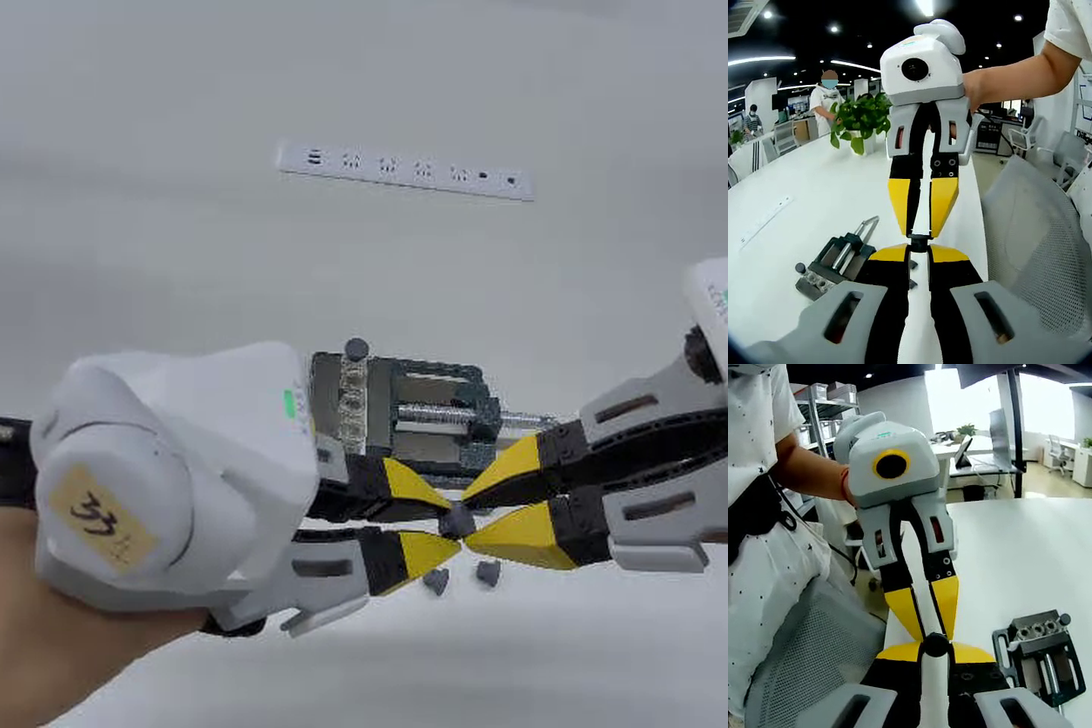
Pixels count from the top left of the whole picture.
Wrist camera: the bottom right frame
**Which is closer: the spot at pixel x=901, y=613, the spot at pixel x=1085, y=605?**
the spot at pixel x=901, y=613

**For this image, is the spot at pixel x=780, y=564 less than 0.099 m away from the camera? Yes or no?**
no

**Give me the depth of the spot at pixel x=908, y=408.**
approximately 3.380 m

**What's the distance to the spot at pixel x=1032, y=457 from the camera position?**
approximately 3.434 m

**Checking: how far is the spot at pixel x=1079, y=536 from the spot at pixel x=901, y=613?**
approximately 0.566 m

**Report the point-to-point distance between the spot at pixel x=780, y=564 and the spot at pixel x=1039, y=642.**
approximately 0.349 m

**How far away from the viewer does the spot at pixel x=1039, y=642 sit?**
approximately 0.182 m

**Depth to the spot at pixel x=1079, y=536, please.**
approximately 0.374 m

